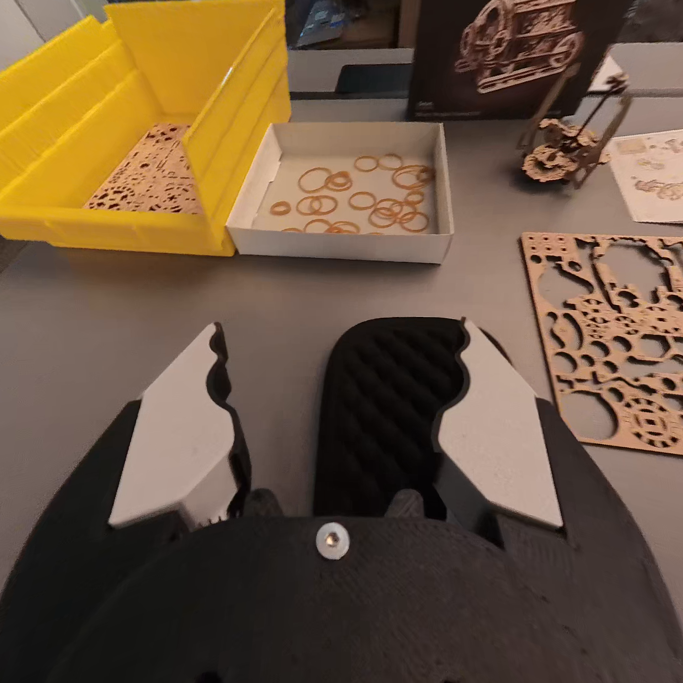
the depth at the laser-cut wooden sheet seen at (x=606, y=340)?
Answer:
About 204 mm.
What's the depth to the partly built wooden model seen at (x=554, y=155)?
Answer:
About 280 mm.
What is the depth value of the yellow bin seen at (x=111, y=229)?
Answer:
About 228 mm.
